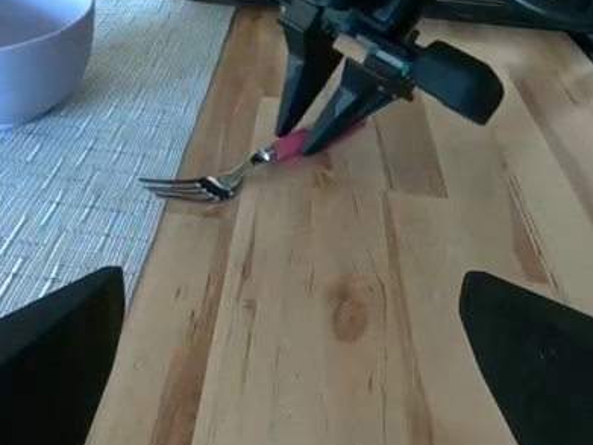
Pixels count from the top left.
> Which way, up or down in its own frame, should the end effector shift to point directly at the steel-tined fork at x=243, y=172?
down
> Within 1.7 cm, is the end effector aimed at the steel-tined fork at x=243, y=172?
No.
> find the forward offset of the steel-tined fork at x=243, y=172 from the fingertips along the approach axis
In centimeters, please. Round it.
22
